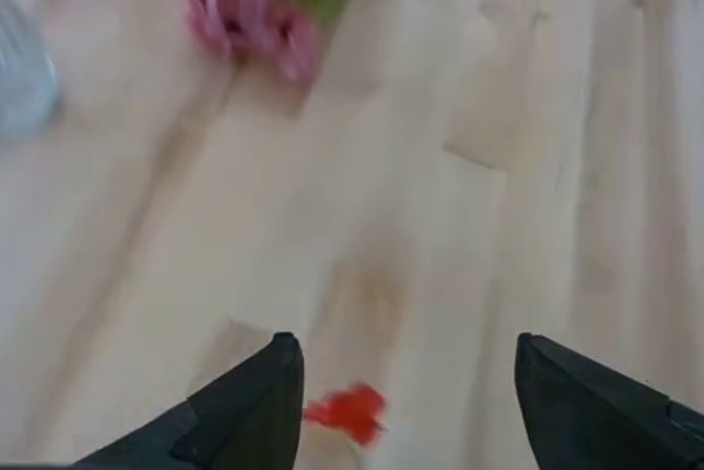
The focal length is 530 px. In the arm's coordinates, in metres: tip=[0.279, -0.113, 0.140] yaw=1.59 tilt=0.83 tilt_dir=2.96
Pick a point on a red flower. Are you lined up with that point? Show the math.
Red flower: at (347, 412)
Going straight down, the gripper lands at: (318, 446)
Gap right in the image ≈ 0.013 m
Gap up in the image ≈ 0.016 m
Image right, in the arm's axes = (cos(yaw), sin(yaw)) = (cos(1.59), sin(1.59)) = (-0.019, 1.000)
Image up, in the arm's axes = (-sin(yaw), cos(yaw)) = (-1.000, -0.019)
Move = gap right × image right + gap up × image up = 0.013 × (-0.019, 1.000) + 0.016 × (-1.000, -0.019) = (-0.016, 0.013) m
Target = tip + move = (0.279, -0.113) + (-0.016, 0.013) = (0.263, -0.100) m
Distance to move = √((-0.016)² + 0.013²) = 0.021 m
Lined up (within 0.02 m)? 0.021 ≥ 0.02, so no
